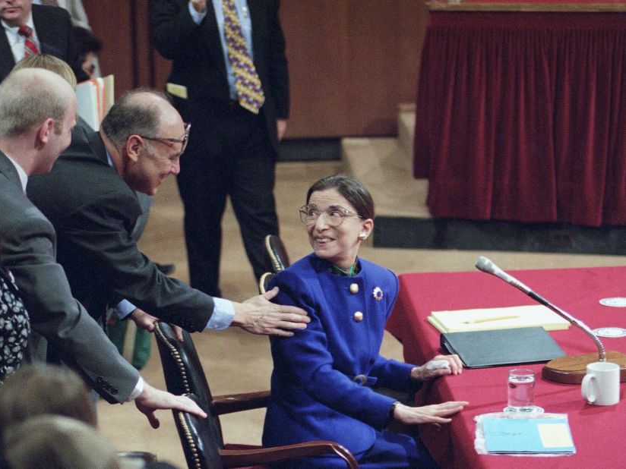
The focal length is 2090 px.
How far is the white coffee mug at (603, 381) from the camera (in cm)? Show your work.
Opposite edges: (600, 361), (600, 406)
Physical size: about 9.9 cm
Size in the image = 406 - 361 = 45 px
Distance = focal length * physical size / size in the image = 2090 * 9.9 / 45 = 459.8 cm
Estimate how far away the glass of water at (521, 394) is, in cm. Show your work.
Opposite edges: (523, 368), (523, 413)
Physical size: about 9.9 cm
Size in the image = 413 - 368 = 45 px
Distance = focal length * physical size / size in the image = 2090 * 9.9 / 45 = 459.8 cm
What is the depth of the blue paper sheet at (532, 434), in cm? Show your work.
Opposite edges: (481, 434), (571, 434)
Physical size: about 18.8 cm
Size in the image = 571 - 481 = 90 px
Distance = focal length * physical size / size in the image = 2090 * 18.8 / 90 = 436.6 cm
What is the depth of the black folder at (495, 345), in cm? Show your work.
Opposite edges: (443, 351), (557, 343)
Physical size: about 29.2 cm
Size in the image = sqrt((557 - 443)^2 + (351 - 343)^2) = 114 px
Distance = focal length * physical size / size in the image = 2090 * 29.2 / 114 = 535.3 cm
